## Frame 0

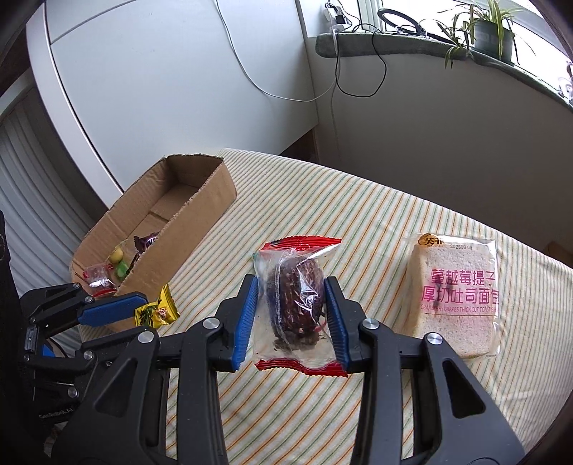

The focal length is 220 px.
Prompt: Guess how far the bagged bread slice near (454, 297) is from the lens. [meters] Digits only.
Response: 0.125

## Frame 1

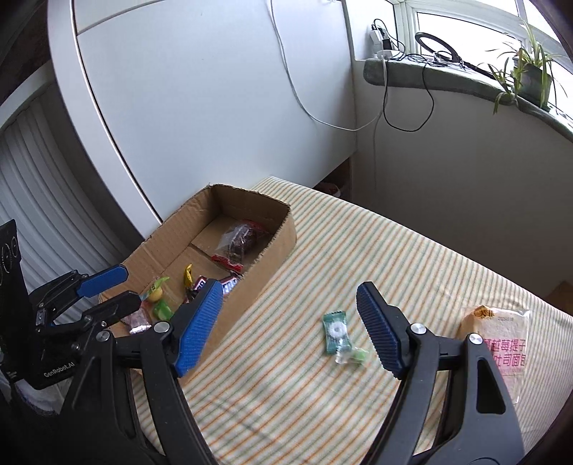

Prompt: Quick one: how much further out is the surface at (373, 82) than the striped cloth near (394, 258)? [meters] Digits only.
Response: 0.226

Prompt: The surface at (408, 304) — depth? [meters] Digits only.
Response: 0.204

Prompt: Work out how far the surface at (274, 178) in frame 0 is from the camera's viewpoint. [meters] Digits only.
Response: 0.316

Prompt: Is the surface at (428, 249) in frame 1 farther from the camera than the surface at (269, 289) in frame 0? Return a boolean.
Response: True

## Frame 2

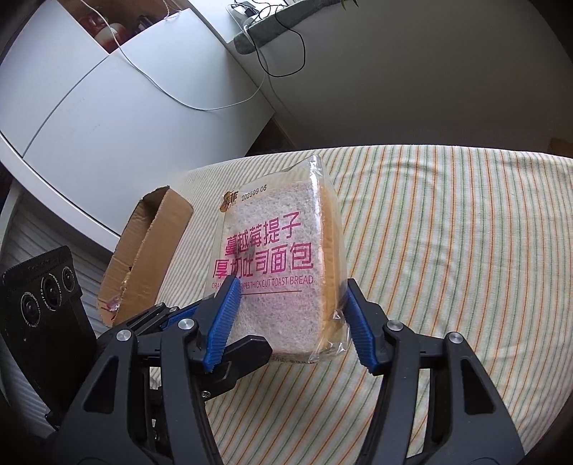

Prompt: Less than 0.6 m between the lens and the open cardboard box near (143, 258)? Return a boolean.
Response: True

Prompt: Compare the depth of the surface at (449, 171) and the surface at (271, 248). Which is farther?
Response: surface at (449, 171)

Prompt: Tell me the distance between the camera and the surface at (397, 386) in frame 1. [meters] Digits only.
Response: 0.148

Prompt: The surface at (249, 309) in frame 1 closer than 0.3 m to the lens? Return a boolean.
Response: True

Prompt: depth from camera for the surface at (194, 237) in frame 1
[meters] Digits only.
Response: 0.330

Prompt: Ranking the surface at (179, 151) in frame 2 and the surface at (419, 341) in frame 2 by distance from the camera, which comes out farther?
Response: surface at (179, 151) in frame 2

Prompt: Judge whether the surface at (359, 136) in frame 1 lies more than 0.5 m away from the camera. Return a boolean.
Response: True

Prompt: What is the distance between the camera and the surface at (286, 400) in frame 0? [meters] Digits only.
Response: 0.132

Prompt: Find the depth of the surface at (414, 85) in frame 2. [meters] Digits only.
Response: 0.390

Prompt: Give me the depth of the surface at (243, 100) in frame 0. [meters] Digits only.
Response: 0.433

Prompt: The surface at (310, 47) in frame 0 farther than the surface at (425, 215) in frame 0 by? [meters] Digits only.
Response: 0.262

